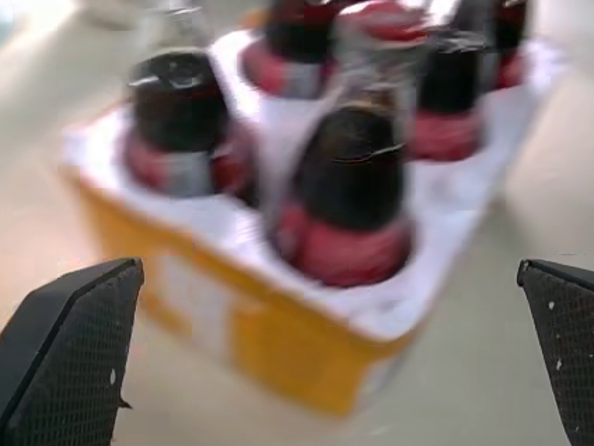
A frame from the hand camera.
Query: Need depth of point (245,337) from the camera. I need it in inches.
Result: 9.5 in
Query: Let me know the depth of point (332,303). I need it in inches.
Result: 7.7 in
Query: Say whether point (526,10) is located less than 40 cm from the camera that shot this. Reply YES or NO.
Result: YES
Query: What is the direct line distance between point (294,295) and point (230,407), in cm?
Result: 8.9 cm
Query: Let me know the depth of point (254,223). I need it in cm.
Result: 21.5 cm
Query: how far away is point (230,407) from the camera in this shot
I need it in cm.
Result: 25.6 cm
